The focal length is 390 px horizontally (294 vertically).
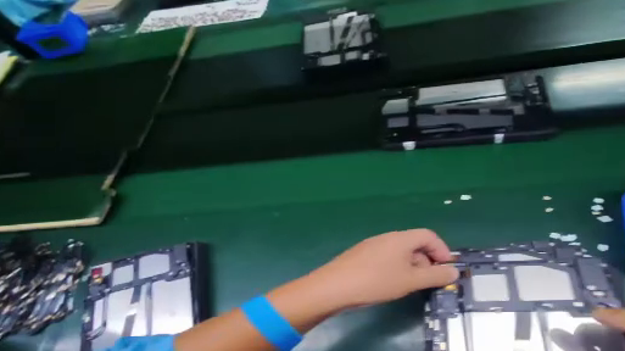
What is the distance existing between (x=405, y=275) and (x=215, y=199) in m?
0.397

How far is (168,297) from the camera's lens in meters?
0.498

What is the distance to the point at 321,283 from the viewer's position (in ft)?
0.936

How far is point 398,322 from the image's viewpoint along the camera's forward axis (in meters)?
0.505

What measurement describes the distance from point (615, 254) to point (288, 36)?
78.7cm

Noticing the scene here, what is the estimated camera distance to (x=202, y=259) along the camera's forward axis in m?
0.541

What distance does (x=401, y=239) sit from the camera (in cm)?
32.2

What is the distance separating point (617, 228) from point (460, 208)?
0.616 ft

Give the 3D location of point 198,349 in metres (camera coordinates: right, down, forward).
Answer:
(-0.079, 0.158, 0.258)

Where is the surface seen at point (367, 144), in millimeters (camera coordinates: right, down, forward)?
(86, -60, 605)

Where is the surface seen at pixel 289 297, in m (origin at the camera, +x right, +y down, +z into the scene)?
(-0.018, 0.120, 0.276)

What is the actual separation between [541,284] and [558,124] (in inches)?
12.03

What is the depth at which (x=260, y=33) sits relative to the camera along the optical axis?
0.925 metres

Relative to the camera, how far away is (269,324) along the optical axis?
26.5cm

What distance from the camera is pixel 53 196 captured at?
0.731 metres

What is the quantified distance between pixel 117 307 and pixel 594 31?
894 millimetres

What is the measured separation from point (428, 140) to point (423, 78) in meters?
0.163

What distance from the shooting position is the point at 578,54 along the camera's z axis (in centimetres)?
60.4
